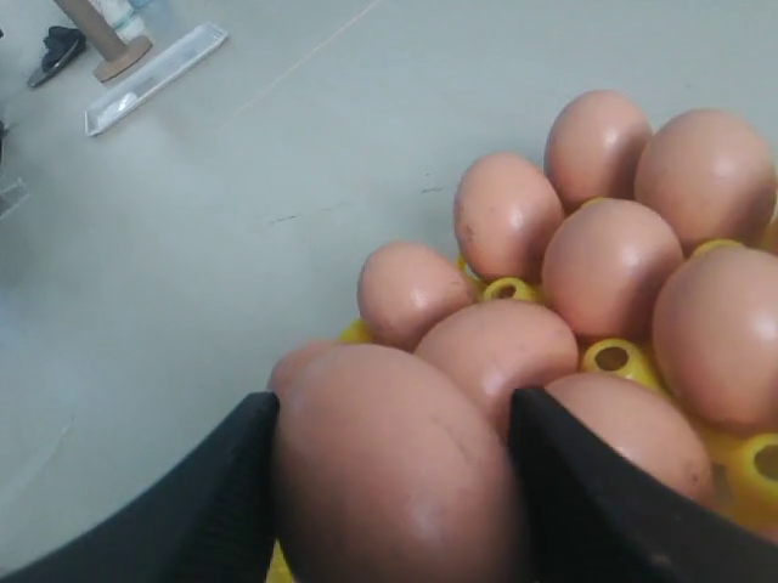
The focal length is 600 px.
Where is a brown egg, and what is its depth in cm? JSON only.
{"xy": [395, 485], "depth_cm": 8.8}
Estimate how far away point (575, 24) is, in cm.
43.3
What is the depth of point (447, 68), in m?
0.48
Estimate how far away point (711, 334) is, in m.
0.14
